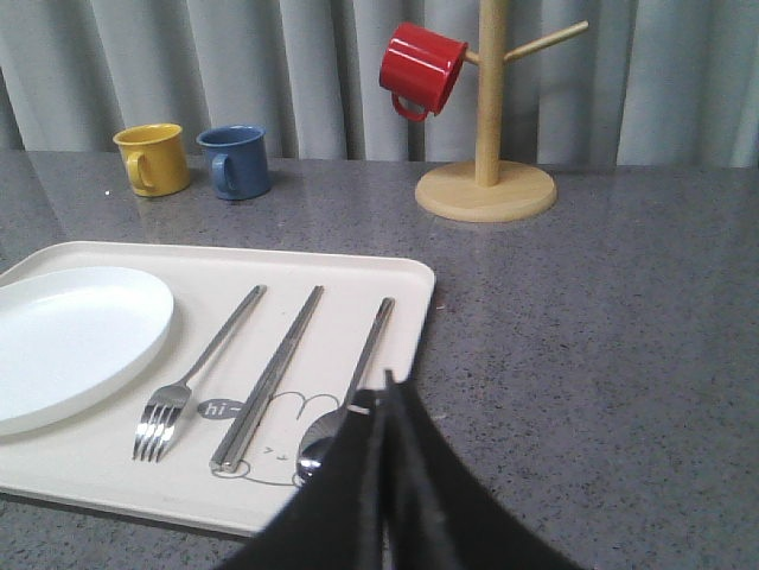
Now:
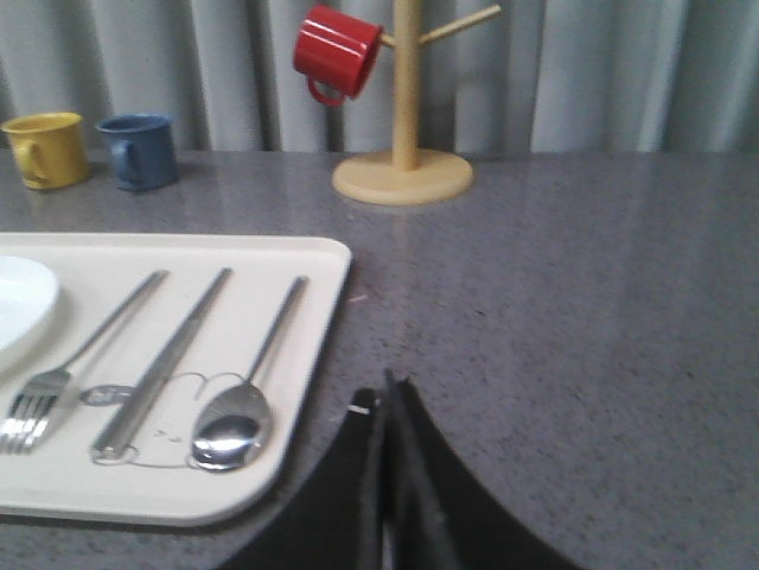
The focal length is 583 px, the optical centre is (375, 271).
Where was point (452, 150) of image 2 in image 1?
[535, 161]
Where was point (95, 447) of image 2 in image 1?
[214, 460]
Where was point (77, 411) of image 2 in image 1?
[196, 423]
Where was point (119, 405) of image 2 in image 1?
[232, 420]
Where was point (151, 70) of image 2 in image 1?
[245, 80]
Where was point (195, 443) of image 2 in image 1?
[299, 462]
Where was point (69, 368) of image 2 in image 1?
[187, 383]
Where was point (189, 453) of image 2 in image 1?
[294, 471]
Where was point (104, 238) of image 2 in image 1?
[209, 251]
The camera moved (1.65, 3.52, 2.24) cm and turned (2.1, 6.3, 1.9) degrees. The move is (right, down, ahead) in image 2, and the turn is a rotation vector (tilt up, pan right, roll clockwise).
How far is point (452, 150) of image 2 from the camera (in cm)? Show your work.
Same point in image 1: (535, 161)
Lens distortion: small
Corrected for the turn = (535, 161) rotated by (-2.1, -6.3, -1.9) degrees = (464, 181)
Shift in y = 181 - 150 = 31 px
Pixels from centre = 181 - 271 = -90 px
Depth = (focal length × move down - pixels from centre × move ahead) / shift = (583 × 3.52 - (-90) × 2.24) / 31 = (2052.16 - (-201.6)) / 31 = 2253.76 / 31 = 72.7 cm
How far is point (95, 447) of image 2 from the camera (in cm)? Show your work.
Same point in image 1: (214, 460)
Lens distortion: small
Corrected for the turn = (214, 460) rotated by (-2.1, -6.3, -1.9) degrees = (147, 498)
Shift in x = 147 - 95 = 52 px
Pixels from centre = 147 - 375 = -228 px
Depth = (focal length × move right - pixels from centre × move ahead) / shift = (583 × 1.65 - (-228) × 2.24) / 52 = (961.95 - (-510.72)) / 52 = 1472.67 / 52 = 28.3 cm
